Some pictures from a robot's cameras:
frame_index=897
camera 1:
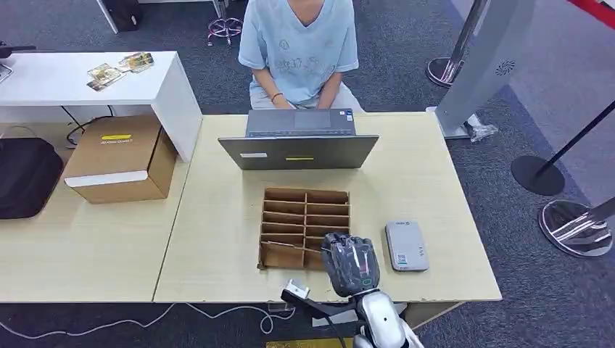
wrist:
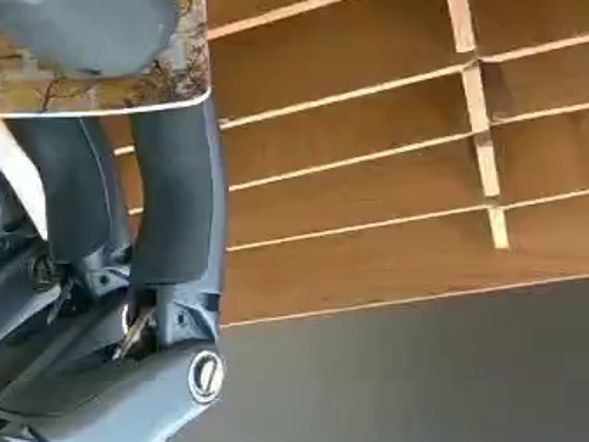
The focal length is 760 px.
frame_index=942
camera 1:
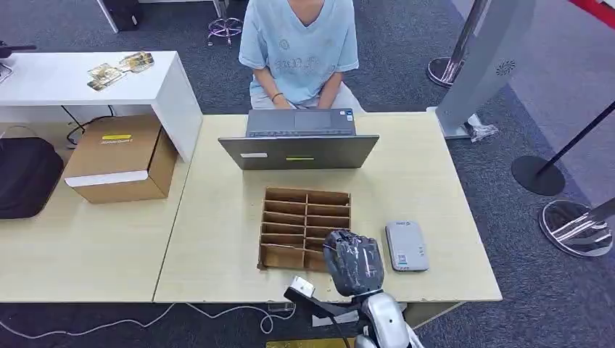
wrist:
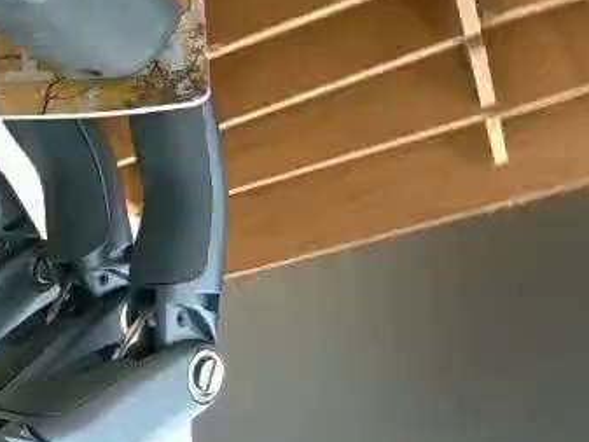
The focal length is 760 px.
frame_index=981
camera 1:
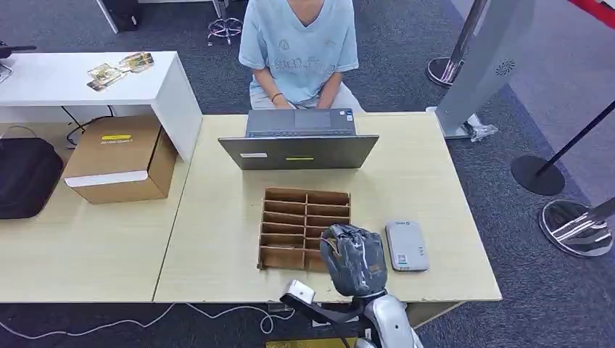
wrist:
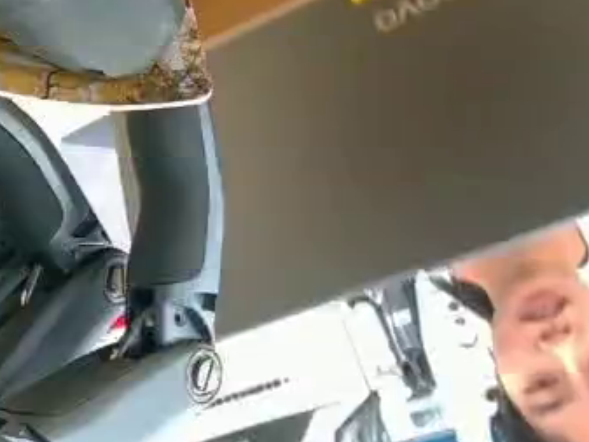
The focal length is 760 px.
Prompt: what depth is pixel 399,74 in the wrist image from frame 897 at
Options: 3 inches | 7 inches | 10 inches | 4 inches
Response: 7 inches

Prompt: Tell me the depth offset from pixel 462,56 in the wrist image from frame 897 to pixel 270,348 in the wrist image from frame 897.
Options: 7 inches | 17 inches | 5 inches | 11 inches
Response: 7 inches

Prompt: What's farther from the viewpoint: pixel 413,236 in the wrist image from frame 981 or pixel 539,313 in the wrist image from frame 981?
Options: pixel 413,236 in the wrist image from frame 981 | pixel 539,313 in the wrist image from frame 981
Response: pixel 539,313 in the wrist image from frame 981

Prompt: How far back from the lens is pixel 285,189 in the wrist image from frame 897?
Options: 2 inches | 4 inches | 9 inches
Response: 9 inches

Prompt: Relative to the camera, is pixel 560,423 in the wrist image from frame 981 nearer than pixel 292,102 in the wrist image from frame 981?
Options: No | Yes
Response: No

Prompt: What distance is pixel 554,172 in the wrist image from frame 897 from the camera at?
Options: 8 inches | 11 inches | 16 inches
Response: 8 inches

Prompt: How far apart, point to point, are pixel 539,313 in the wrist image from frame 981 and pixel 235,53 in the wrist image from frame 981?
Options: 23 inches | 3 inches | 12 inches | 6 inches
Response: 23 inches

